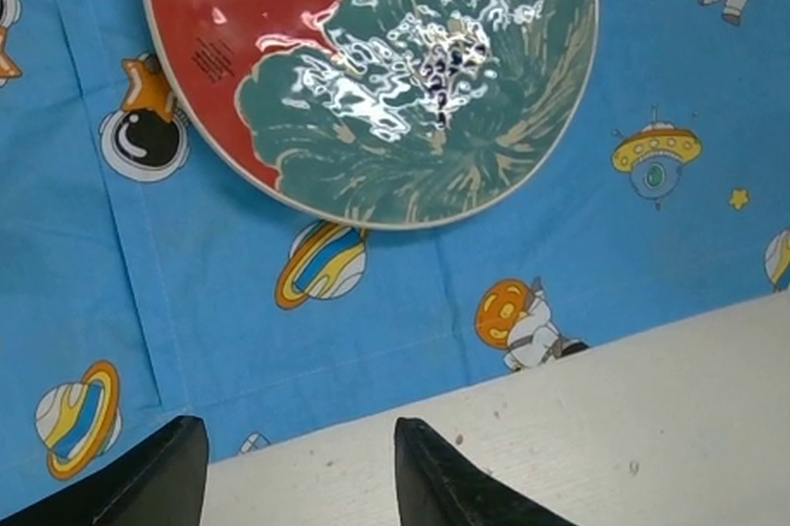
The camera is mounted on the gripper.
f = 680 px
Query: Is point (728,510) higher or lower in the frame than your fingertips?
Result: Lower.
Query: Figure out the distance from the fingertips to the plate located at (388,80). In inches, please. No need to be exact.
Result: About 9 in.
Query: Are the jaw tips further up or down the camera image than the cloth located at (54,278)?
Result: Down.
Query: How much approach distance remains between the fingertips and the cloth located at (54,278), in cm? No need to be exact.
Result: About 14 cm.
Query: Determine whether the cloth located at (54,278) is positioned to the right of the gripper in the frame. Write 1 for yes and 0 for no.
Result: 0
